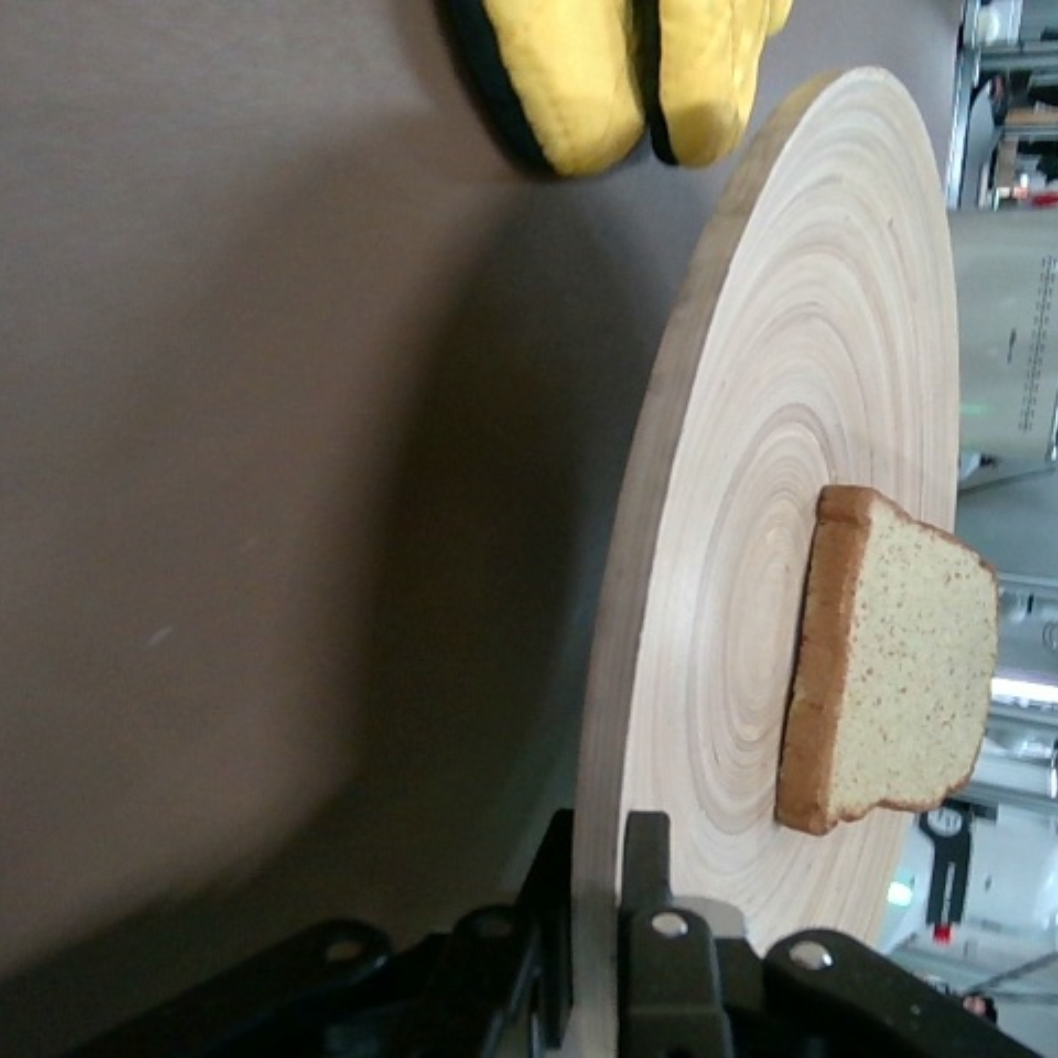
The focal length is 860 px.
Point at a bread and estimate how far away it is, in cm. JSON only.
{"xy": [889, 699], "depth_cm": 28.1}
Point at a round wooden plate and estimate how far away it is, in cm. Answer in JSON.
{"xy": [807, 362], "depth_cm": 23.9}
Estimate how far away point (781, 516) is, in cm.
24.6
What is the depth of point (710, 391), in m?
0.192
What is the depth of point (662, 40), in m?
0.184
